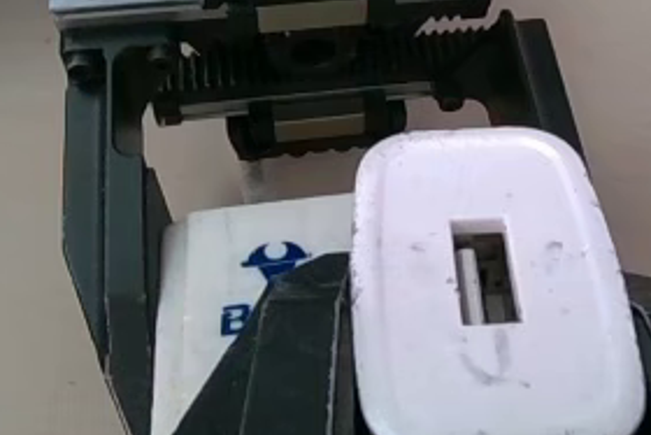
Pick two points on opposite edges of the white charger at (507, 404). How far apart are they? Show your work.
Actual span ≈ 2.2 cm
Edges: (363, 415), (641, 395)
Span in pixels = sqrt((641 - 363)^2 + (415 - 395)^2) = 279 px
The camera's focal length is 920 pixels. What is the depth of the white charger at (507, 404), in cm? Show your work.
Depth = focal length * actual span / span in pixels = 920 * 2.2 / 279 = 7.3 cm
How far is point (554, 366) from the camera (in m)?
0.072
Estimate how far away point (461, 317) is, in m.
0.078
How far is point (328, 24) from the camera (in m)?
0.166
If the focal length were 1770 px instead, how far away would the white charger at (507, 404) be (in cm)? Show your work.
Depth = focal length * actual span / span in pixels = 1770 * 2.2 / 279 = 14.0 cm
